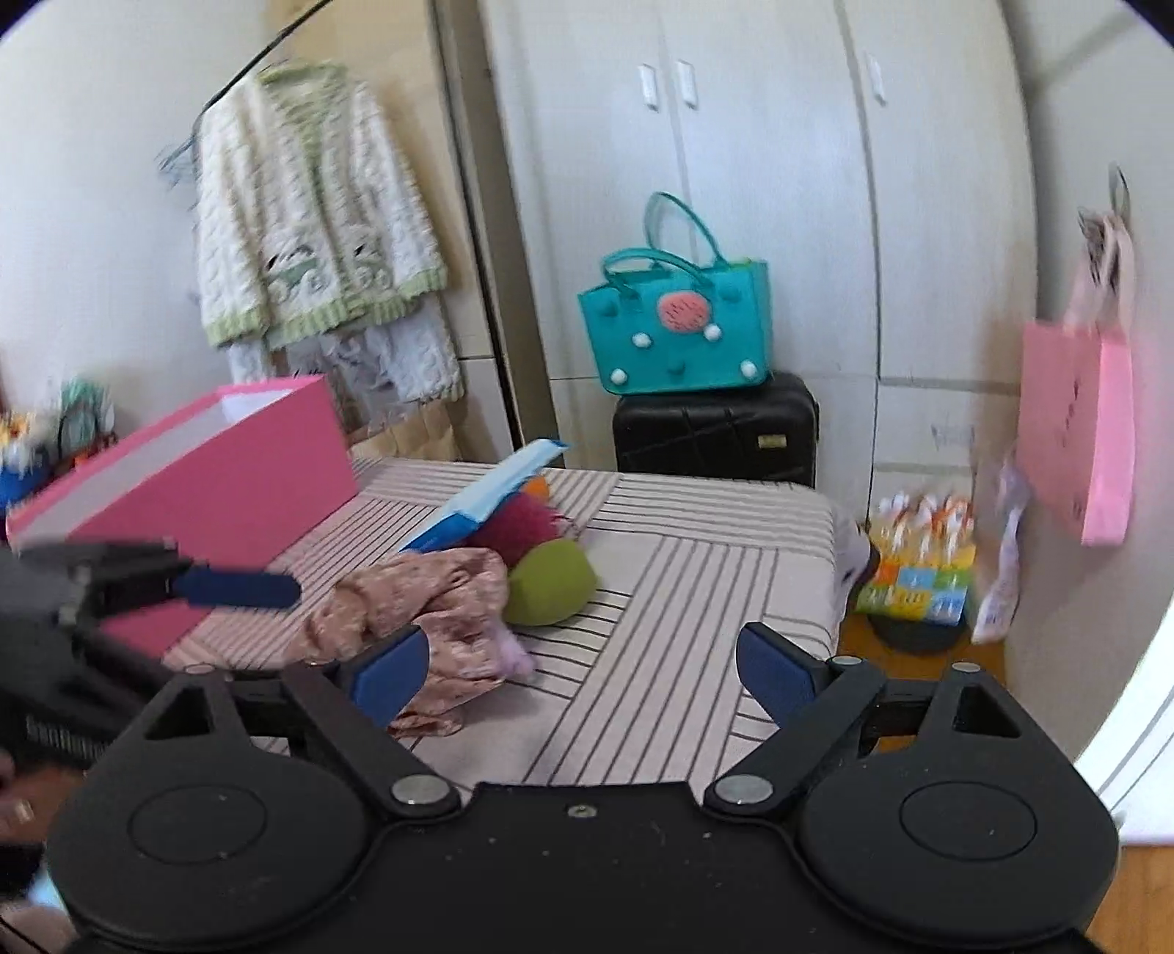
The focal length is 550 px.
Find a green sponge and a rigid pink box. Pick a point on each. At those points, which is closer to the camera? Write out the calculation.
Green sponge: pixel (552, 584), depth ≈ 26.7 cm
Rigid pink box: pixel (246, 468), depth ≈ 34.3 cm
Depths: 26.7 < 34.3
Answer: green sponge
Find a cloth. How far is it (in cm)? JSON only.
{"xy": [315, 236], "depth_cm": 91.8}
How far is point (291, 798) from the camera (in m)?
0.050
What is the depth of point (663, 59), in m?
0.743
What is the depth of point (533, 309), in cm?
135.8
